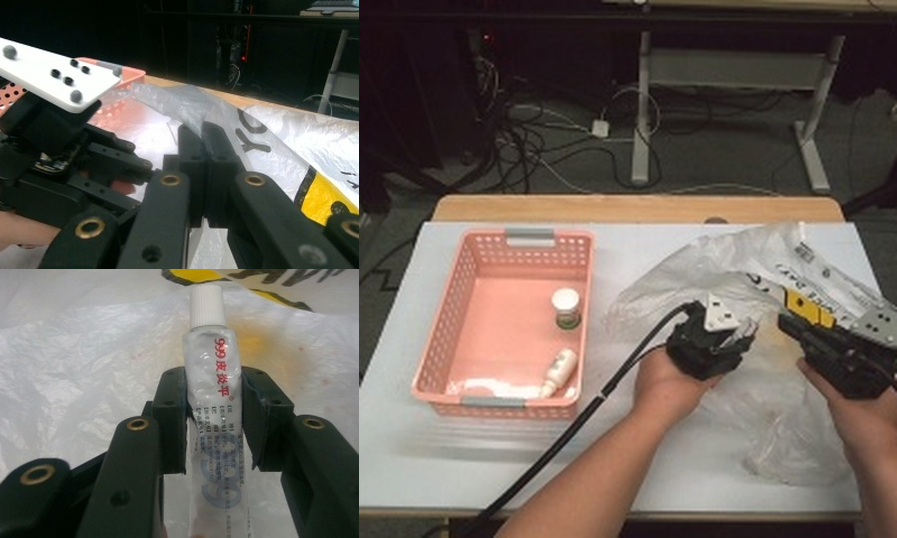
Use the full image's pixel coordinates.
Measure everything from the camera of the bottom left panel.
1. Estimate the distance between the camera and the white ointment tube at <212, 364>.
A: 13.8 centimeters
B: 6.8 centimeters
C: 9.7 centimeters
C: 9.7 centimeters
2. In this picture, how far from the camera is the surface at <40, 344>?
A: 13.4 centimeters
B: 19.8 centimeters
B: 19.8 centimeters
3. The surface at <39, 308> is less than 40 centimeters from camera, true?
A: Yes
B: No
A: Yes
